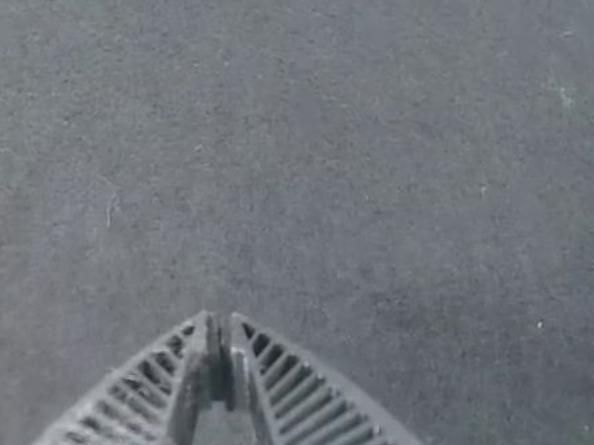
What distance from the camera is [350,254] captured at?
0.196m

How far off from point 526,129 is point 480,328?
7.4 centimetres

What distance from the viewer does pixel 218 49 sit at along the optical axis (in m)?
0.232

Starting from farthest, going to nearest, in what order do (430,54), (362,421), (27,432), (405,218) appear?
1. (430,54)
2. (405,218)
3. (27,432)
4. (362,421)

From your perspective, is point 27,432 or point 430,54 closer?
point 27,432

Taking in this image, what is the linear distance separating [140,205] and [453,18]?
5.34 inches

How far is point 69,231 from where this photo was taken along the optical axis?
20.0cm

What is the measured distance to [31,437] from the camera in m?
0.173

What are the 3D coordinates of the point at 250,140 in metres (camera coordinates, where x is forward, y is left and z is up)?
(0.214, 0.016, 0.029)

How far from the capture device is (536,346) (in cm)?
18.4

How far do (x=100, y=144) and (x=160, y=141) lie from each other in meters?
0.021

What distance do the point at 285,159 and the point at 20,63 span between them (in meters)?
0.109

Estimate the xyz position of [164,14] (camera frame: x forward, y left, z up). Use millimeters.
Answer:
(239, 51, 81)

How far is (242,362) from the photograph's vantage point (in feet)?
0.381

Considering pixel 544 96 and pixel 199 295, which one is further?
pixel 544 96

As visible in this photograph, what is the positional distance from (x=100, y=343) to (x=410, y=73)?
0.143 m

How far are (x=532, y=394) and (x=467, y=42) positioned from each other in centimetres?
12.8

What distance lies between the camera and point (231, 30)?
235mm

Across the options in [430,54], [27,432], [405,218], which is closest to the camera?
[27,432]

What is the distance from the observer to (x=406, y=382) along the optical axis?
0.179m

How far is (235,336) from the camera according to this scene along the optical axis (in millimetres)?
122

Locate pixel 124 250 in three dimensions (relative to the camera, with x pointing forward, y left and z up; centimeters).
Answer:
(19.7, 5.6, -0.9)

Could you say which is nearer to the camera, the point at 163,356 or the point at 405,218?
the point at 163,356
